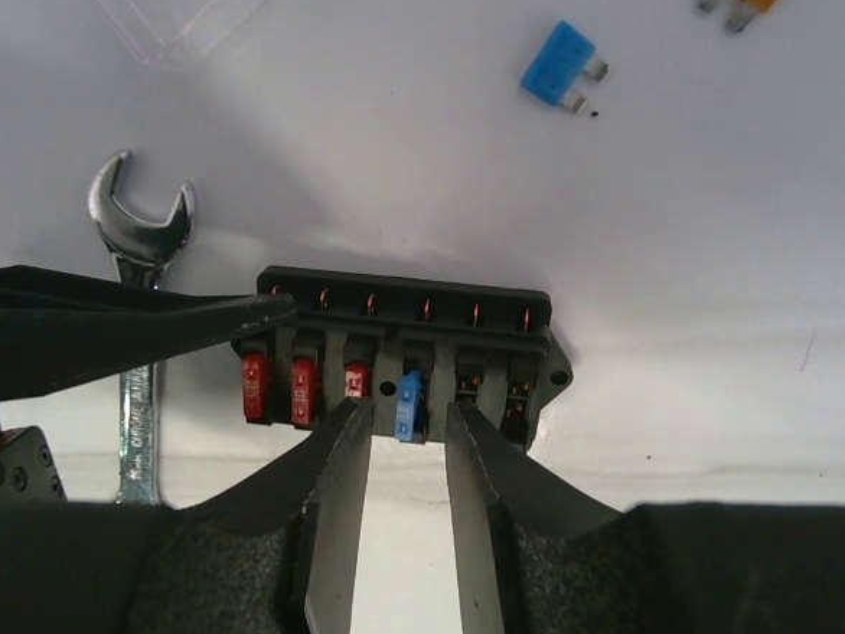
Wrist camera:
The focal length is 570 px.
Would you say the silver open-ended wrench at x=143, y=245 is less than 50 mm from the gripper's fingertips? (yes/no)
no
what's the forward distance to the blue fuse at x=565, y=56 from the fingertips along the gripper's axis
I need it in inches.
3 in
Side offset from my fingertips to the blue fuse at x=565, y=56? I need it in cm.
right by 5 cm
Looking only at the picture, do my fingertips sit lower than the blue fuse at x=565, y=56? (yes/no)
yes
